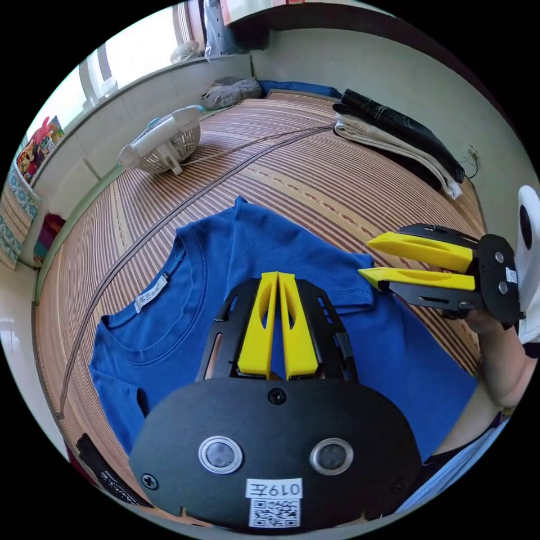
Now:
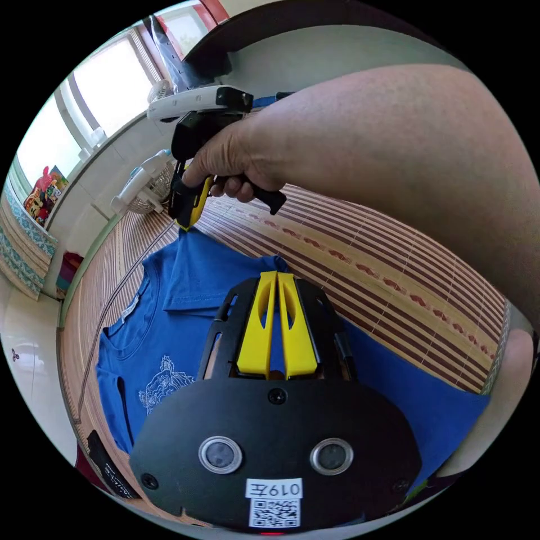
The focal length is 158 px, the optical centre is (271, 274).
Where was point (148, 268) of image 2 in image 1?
[186, 240]
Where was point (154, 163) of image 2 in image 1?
[188, 115]
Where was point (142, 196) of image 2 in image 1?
[162, 151]
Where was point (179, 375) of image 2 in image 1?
hidden
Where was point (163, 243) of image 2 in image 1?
[198, 211]
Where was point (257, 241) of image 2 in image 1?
[340, 234]
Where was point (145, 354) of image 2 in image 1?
[191, 358]
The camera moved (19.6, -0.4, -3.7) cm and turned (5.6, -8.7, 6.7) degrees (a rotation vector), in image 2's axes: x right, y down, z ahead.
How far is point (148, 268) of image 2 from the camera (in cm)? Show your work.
In image 1: (186, 240)
Lens distortion: too large to triangulate
Depth ≈ 33.8 cm
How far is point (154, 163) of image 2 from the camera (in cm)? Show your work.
In image 1: (188, 115)
Lens distortion: too large to triangulate
Depth ≈ 43.1 cm
